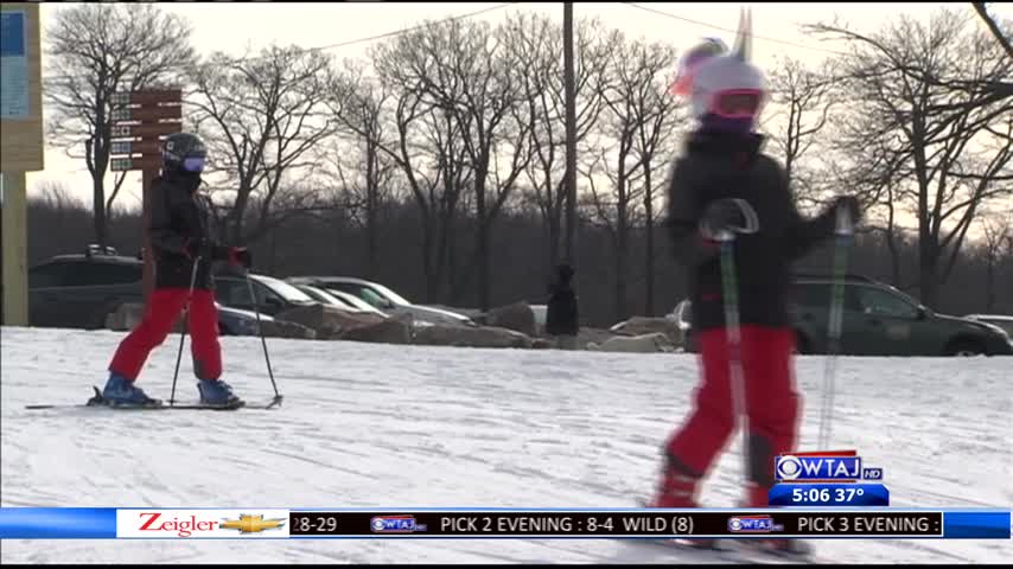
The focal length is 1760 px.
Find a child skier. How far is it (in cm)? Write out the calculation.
Location: (762, 273)
Edges: (740, 24), (769, 543)
Size in pixels = sqrt((769 - 740)^2 + (543 - 24)^2) = 520 px
Real size: about 145.5 cm
Depth = focal length * real size / size in pixels = 1760 * 145.5 / 520 = 492.5 cm
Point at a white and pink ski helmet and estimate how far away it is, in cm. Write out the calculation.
Location: (722, 77)
Edges: (702, 117), (750, 14)
Size in pixels = sqrt((750 - 702)^2 + (117 - 14)^2) = 114 px
Real size: about 31.3 cm
Depth = focal length * real size / size in pixels = 1760 * 31.3 / 114 = 483.2 cm
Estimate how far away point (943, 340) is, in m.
5.10
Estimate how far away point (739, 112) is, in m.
4.83
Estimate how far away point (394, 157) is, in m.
5.45
